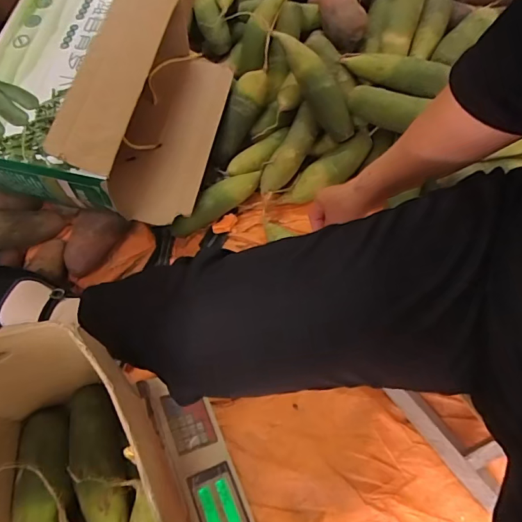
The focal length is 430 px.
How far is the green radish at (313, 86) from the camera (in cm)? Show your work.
Edges: (285, 33), (341, 143)
True span ≈ 21.5 cm
Span in the image = √((341 − 285)² + (143 − 33)²) = 123 px
Depth = focal length × true span ÷ span in the image = 430 × 21.5 ÷ 123 = 75.2 cm
